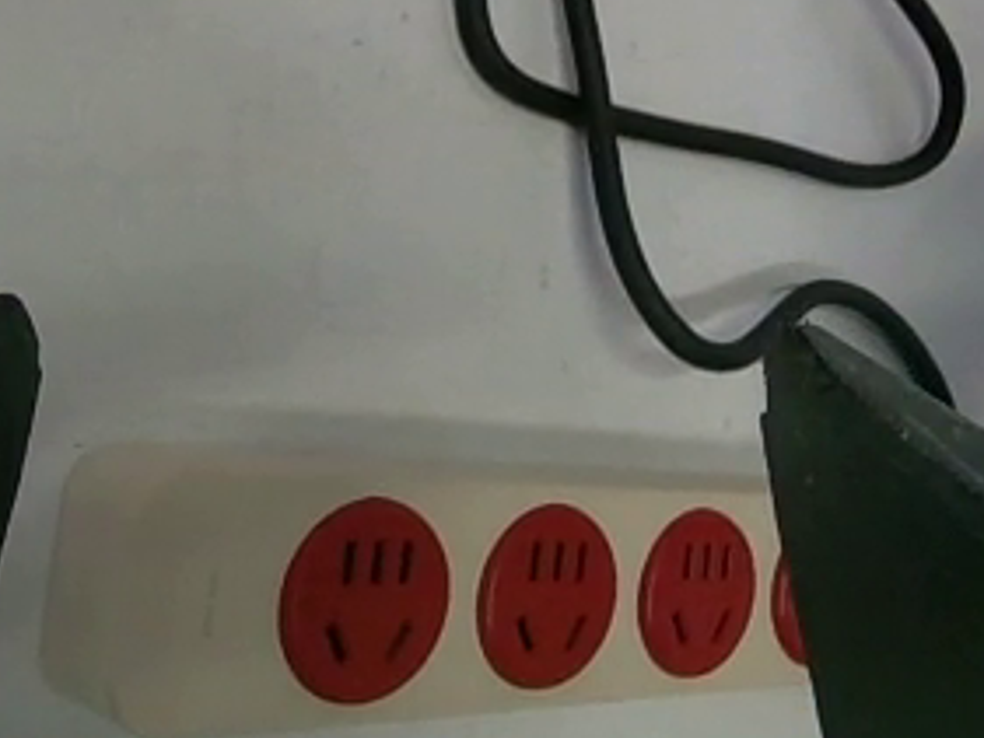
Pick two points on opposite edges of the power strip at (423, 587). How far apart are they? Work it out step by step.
Actual size ≈ 4.8 cm
Edges: (423, 463), (423, 718)
Size in the image = 718 − 463 = 255 px
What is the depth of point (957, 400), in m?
0.423
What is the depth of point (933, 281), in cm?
41.6
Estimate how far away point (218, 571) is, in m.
0.233
